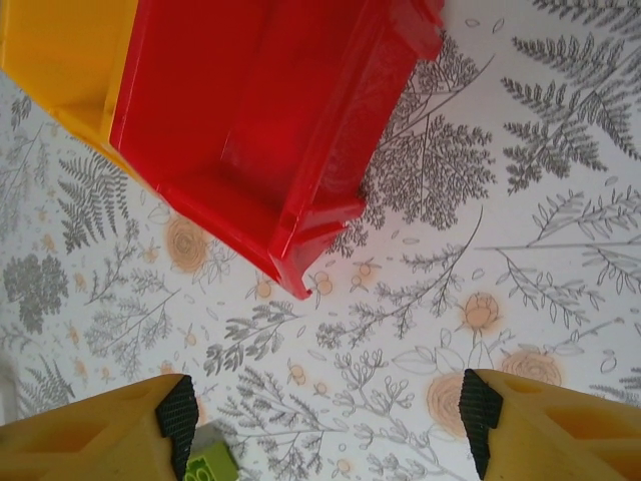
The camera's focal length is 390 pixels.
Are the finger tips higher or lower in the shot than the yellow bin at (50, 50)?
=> Lower
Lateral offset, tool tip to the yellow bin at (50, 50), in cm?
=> Left 17.8 cm
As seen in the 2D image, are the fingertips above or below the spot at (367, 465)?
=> Above
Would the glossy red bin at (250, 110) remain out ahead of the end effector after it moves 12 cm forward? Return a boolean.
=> True
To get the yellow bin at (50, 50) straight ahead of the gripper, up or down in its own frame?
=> Up
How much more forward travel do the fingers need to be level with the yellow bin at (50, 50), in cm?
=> Approx. 21.4 cm
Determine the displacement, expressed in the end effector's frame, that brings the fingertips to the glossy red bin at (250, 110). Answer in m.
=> Left 0.047 m, up 0.041 m, forward 0.195 m
